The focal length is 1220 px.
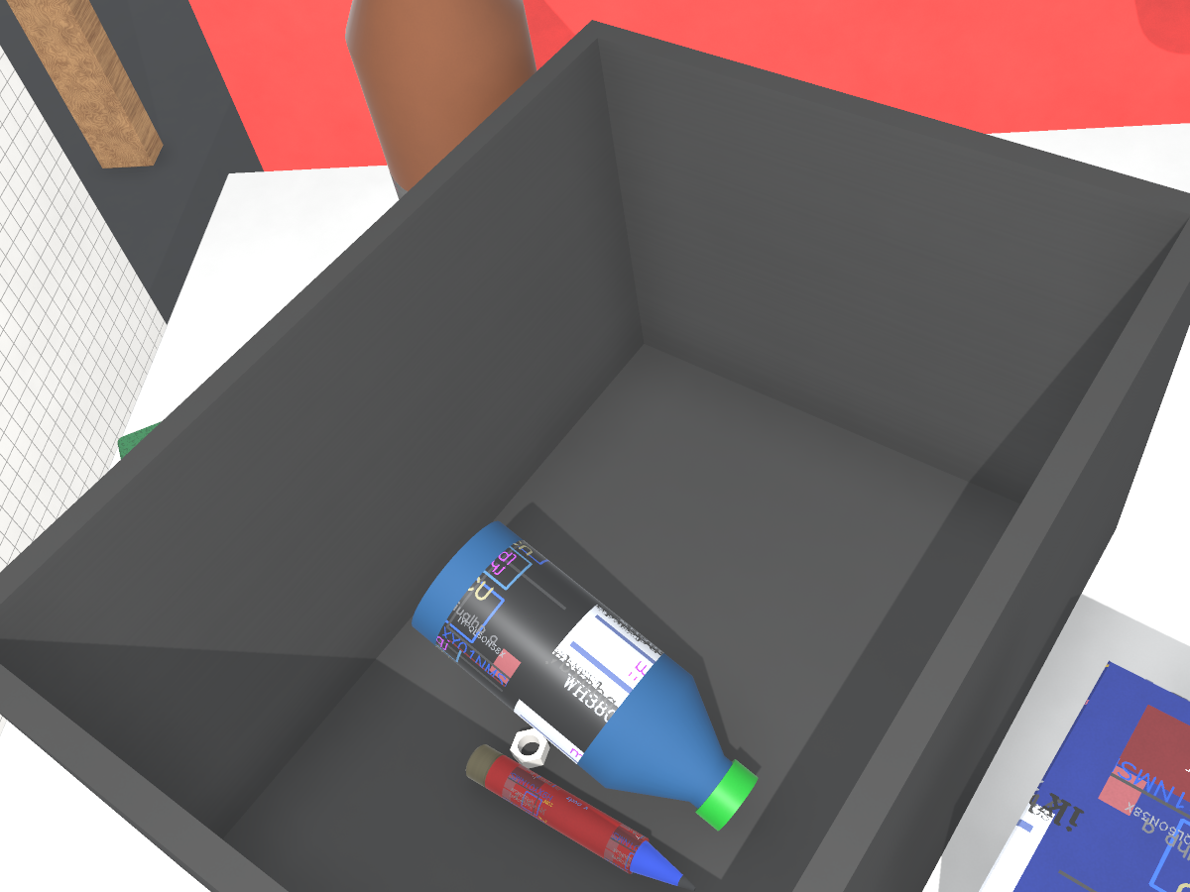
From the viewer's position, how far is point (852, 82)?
89.3 centimetres

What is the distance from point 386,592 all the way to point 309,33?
48.1 centimetres

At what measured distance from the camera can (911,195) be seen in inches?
21.11

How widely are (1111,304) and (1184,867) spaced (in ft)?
0.793

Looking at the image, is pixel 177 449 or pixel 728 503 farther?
pixel 728 503

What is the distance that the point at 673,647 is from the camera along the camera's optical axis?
62.1 centimetres

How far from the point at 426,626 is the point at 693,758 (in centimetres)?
13.5

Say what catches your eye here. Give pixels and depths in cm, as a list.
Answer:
- marker [571,816]: 55.6 cm

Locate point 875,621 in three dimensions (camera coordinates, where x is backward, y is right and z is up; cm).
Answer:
(-61.5, 14.1, -8.9)

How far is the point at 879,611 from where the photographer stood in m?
0.618

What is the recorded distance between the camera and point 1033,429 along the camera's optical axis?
0.598 metres

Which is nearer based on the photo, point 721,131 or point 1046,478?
point 1046,478

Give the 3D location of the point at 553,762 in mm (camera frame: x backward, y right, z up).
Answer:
(-592, -20, -154)

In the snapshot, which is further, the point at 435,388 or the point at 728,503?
the point at 728,503

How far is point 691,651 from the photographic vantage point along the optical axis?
0.618m

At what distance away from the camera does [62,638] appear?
0.453 meters

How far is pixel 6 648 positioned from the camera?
1.421 ft

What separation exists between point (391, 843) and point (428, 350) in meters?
0.235
